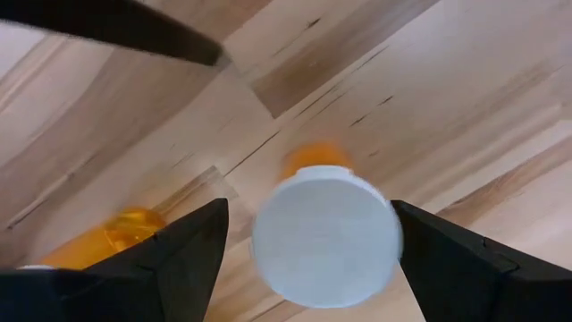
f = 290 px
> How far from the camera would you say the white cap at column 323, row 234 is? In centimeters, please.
9.0 cm
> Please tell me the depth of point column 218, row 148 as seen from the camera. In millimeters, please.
156 mm
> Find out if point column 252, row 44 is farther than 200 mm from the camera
no
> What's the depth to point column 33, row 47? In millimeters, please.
148 mm
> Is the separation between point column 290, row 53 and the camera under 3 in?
no
